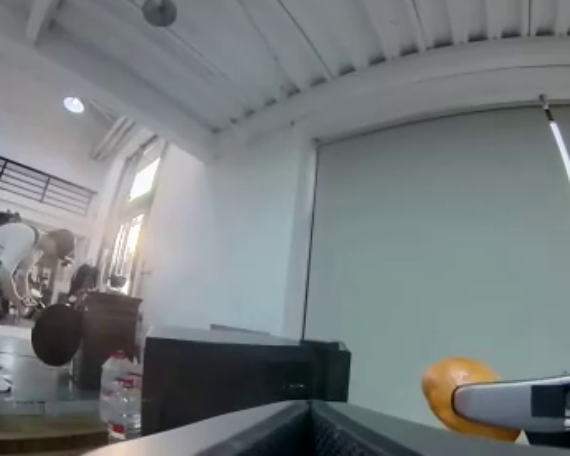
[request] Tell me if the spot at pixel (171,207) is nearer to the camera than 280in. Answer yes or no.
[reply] Yes.
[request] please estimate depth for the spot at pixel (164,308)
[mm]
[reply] 2570
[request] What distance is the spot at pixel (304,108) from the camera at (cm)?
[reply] 214.9
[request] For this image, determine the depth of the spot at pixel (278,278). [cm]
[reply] 174.2
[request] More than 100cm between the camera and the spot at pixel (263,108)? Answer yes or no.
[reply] Yes.
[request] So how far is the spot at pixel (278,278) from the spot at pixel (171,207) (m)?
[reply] 2.130
